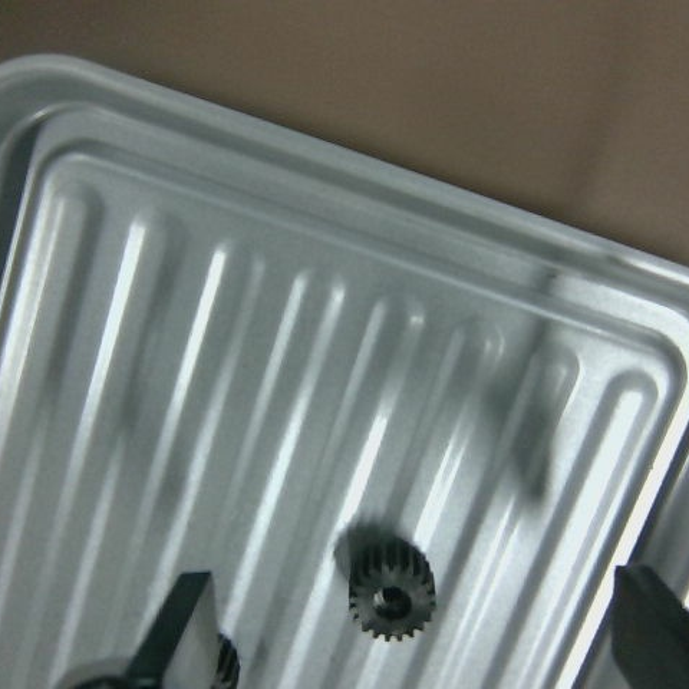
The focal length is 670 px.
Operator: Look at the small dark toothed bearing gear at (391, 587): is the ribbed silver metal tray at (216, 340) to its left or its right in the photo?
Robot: Left
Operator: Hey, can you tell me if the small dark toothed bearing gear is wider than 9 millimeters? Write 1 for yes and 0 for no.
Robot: 1
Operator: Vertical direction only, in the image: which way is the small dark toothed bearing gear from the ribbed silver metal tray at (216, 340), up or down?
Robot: Down
